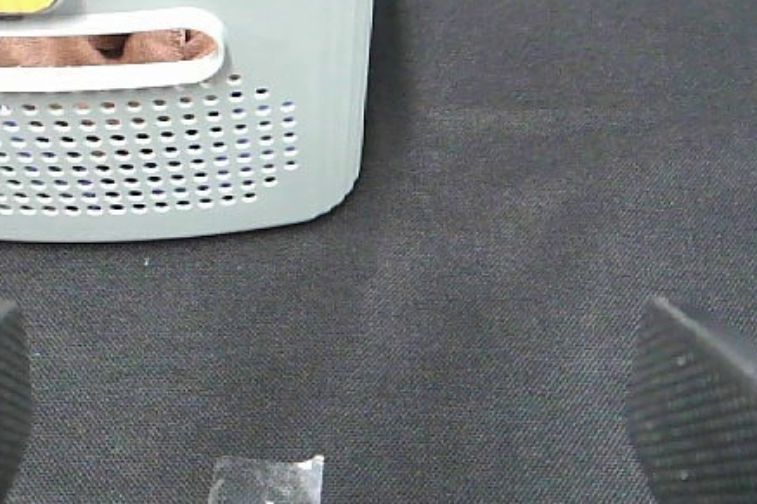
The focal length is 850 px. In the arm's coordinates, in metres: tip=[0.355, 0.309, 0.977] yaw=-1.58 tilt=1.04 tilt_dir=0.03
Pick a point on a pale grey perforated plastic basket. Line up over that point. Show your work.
Pale grey perforated plastic basket: at (129, 141)
Spot straight below the gripper: below the picture
Gap right in the picture ~ -0.089 m
Gap up in the picture ~ 0.169 m
Picture right, in the arm's axes = (cos(yaw), sin(yaw)) = (cos(-1.58), sin(-1.58)) = (-0.009, -1.000)
Picture up, in the arm's axes = (-sin(yaw), cos(yaw)) = (1.000, -0.009)
Move = gap right * picture right + gap up * picture up = -0.089 * (-0.009, -1.000) + 0.169 * (1.000, -0.009) = (0.170, 0.087) m
Goal = tip + move = (0.355, 0.309) + (0.170, 0.087) = (0.525, 0.396) m
Length of the move = sqrt(0.170**2 + 0.087**2) = 0.191 m
Lined up before the move (within 0.02 m)? 0.191 >= 0.02, so no
